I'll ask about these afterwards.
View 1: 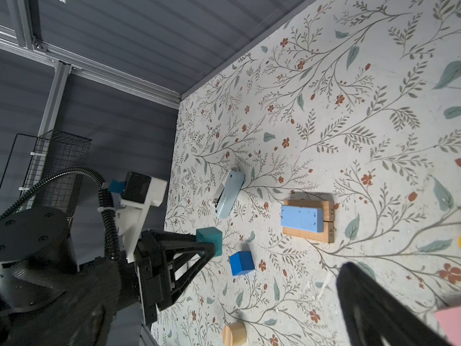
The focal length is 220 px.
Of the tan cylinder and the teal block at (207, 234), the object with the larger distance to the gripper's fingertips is the tan cylinder.
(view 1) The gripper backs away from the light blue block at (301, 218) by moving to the left.
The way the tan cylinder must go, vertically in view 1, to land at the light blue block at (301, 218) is up.
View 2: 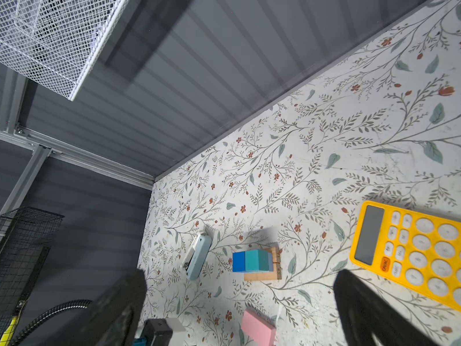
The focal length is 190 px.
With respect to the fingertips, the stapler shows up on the left side of the frame.
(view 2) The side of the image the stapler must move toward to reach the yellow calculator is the right.
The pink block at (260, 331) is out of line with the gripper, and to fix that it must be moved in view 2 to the left.
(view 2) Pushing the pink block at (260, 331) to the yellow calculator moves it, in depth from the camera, closer
